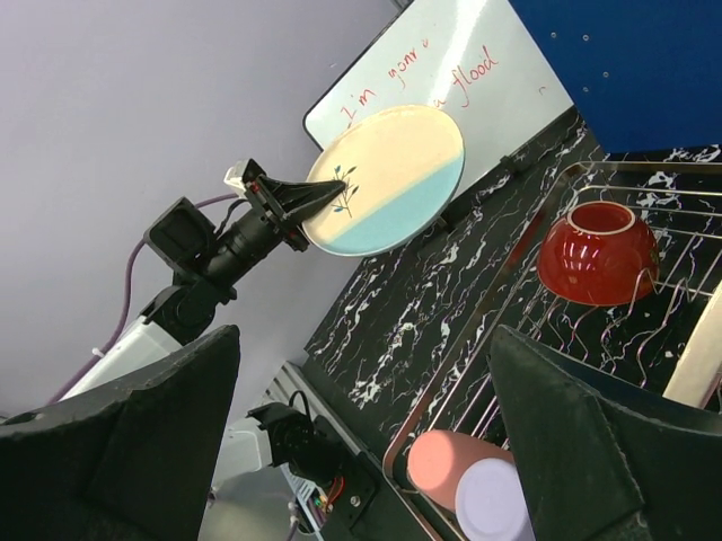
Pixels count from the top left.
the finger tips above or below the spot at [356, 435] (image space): above
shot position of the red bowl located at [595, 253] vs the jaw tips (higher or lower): higher
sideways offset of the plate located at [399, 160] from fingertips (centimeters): right by 4.3
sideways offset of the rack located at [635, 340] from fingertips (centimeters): right by 28.1
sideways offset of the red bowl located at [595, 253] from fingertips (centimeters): right by 21.6
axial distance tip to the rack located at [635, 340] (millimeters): 157
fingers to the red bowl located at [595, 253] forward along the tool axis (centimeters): 19.6
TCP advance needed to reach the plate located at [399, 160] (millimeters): 344
